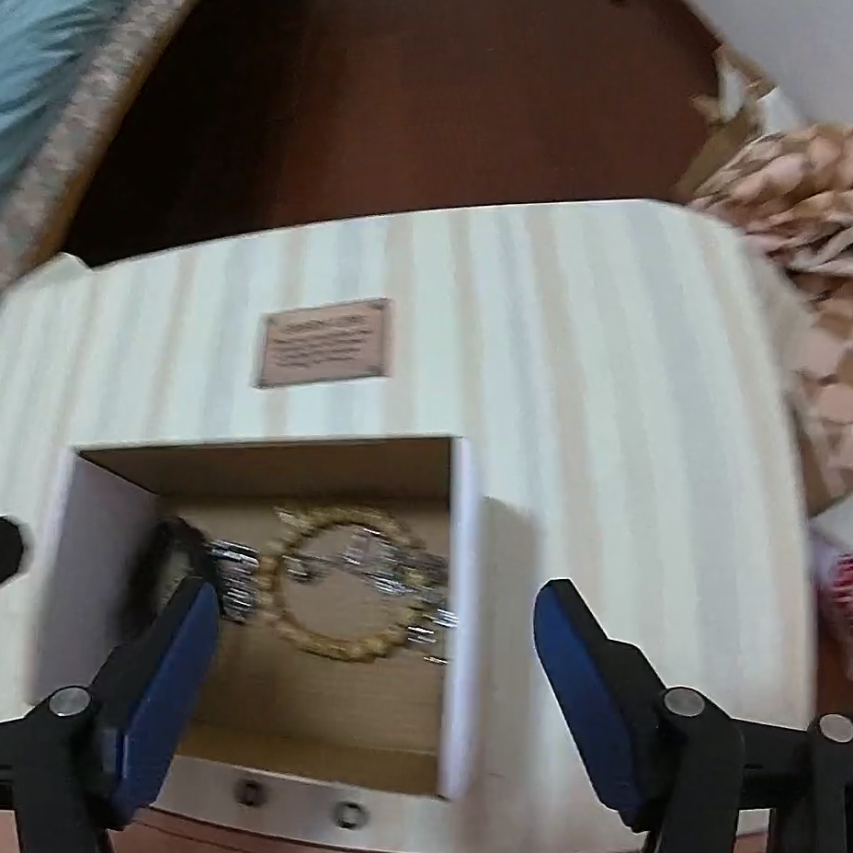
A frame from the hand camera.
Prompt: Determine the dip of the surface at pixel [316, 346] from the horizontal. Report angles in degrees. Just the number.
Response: 0

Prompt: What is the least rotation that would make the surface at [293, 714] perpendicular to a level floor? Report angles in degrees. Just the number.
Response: 89

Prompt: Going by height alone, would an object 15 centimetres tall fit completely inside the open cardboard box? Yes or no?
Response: No.

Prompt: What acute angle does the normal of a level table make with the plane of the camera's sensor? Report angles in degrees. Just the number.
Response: 65

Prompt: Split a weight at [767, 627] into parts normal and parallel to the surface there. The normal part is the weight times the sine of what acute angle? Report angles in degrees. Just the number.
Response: 90

